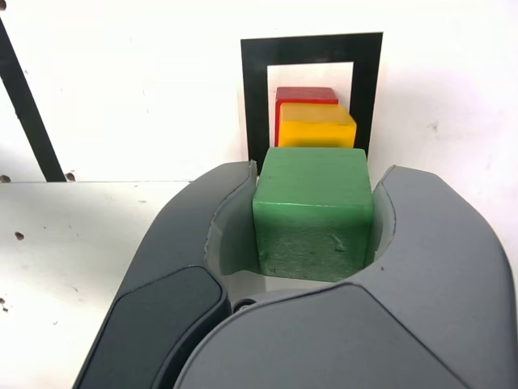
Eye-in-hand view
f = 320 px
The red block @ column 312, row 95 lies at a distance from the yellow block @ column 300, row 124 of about 5cm.
